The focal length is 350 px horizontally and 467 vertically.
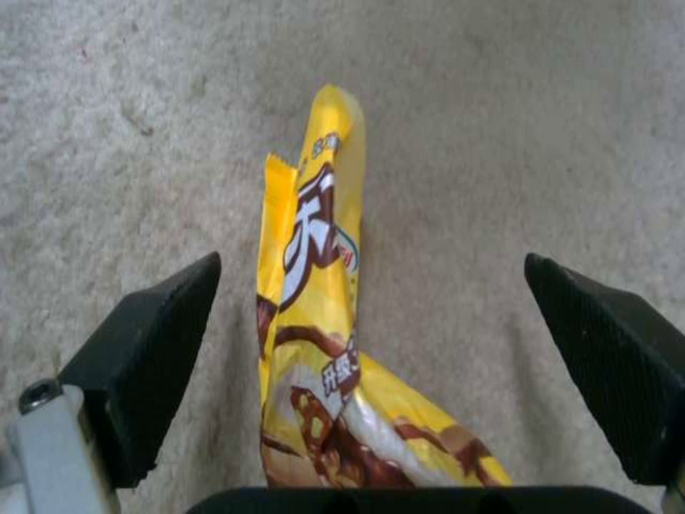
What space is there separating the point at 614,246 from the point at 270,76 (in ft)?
0.562

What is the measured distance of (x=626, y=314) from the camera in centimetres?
8.4

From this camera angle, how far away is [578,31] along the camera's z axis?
0.189 meters

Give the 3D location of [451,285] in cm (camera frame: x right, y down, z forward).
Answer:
(4.6, 0.9, 14.5)

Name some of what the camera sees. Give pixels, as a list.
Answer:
- shiny yellow foil wrapper (322, 300)

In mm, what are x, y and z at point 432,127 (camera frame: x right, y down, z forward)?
(44, -47, 167)

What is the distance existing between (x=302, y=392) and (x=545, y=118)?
0.513ft

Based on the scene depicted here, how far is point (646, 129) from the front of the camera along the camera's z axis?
0.173 meters

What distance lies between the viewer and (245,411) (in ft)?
0.423

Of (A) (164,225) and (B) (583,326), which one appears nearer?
(B) (583,326)

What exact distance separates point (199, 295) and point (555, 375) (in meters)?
0.135

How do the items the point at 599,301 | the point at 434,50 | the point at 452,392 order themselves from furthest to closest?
the point at 434,50
the point at 452,392
the point at 599,301

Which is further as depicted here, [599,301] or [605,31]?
[605,31]

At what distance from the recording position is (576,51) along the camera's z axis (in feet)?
0.607

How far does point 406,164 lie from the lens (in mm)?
160

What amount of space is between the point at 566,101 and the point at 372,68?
9.9cm

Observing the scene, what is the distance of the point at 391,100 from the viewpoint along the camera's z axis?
17.1cm

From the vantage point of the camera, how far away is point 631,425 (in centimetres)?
7.8
